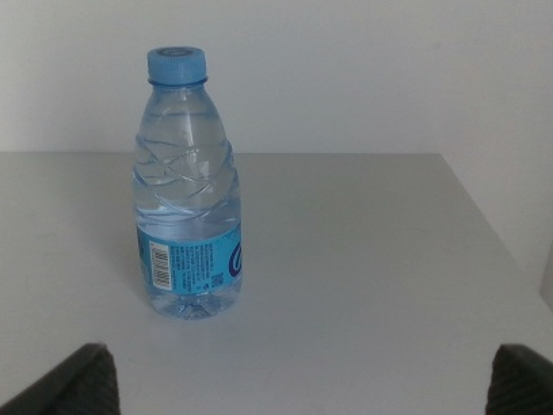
How far forward along the approach axis does the bottle sit relative to the gripper's fingertips? A rough figure will do. Spell it out.
Answer:
twenty-four centimetres
Find the left/right offset of the bottle relative to the tips of the gripper. A rough figure will do. Spell it out.
Answer:
six centimetres left
